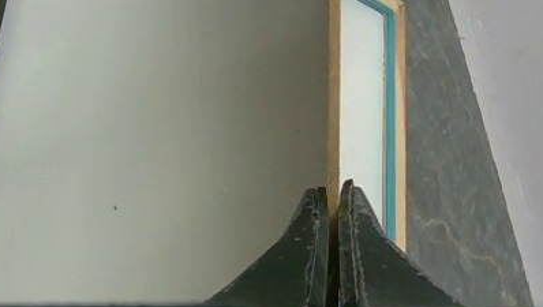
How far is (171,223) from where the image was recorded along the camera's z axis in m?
0.345

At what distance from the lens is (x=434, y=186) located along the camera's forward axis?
0.544m

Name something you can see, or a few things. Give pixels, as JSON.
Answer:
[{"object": "board", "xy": [334, 7]}]

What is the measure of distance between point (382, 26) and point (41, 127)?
310 millimetres

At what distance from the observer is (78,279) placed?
0.305 m

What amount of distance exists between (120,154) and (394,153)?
9.36 inches

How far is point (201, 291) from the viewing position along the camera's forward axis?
353 millimetres

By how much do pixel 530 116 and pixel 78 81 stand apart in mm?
490

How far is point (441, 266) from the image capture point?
1.752ft

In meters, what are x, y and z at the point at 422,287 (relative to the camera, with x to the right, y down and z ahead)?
(0.022, 0.019, 0.083)

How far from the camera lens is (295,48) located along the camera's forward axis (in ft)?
1.434

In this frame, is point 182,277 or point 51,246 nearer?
point 51,246

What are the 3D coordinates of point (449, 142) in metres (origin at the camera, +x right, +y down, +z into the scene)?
(0.179, -0.011, 0.574)

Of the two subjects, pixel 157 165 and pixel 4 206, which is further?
pixel 157 165

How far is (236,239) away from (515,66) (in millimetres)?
404

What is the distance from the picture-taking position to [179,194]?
352mm

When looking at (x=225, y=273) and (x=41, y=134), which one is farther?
(x=225, y=273)

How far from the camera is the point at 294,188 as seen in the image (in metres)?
0.416
